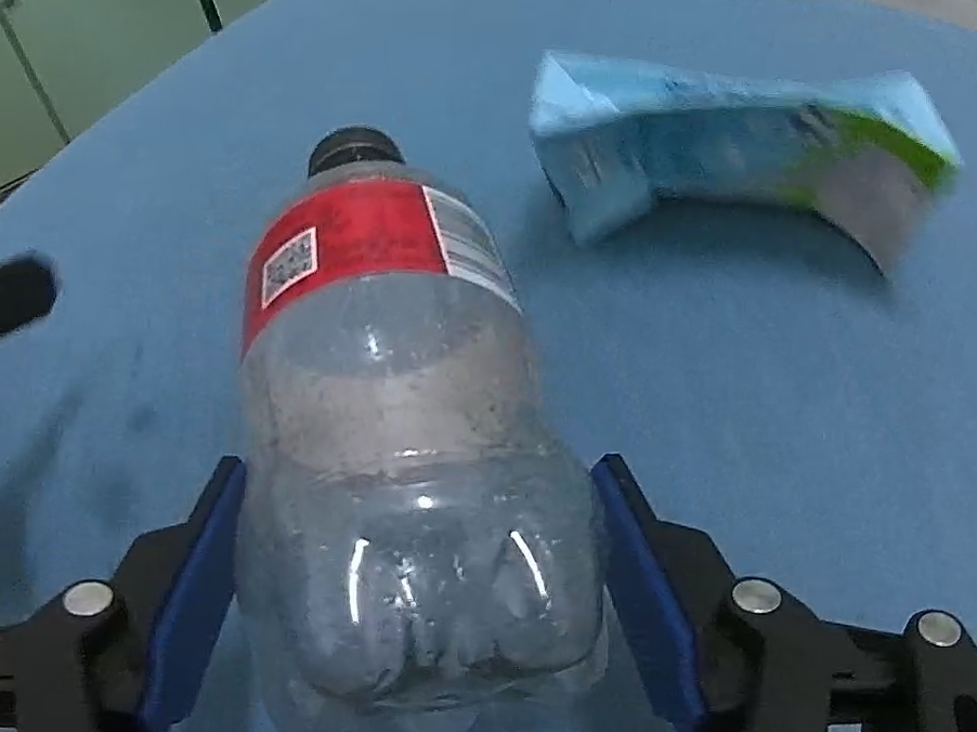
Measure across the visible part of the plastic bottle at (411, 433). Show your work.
Real size ≈ 5.1 cm
Edge pixels: (248, 442), (551, 427)
Size in pixels = √((551 - 248)² + (442 - 427)²) = 303 px
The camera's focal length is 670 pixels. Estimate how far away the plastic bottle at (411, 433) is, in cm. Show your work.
Distance = focal length · real size / size in pixels = 670 · 5.1 / 303 = 11.3 cm
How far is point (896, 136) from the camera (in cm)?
13.3
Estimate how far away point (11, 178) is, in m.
1.40
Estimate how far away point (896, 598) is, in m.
0.10
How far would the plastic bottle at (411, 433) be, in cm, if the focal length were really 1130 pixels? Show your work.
Distance = focal length · real size / size in pixels = 1130 · 5.1 / 303 = 19.0 cm
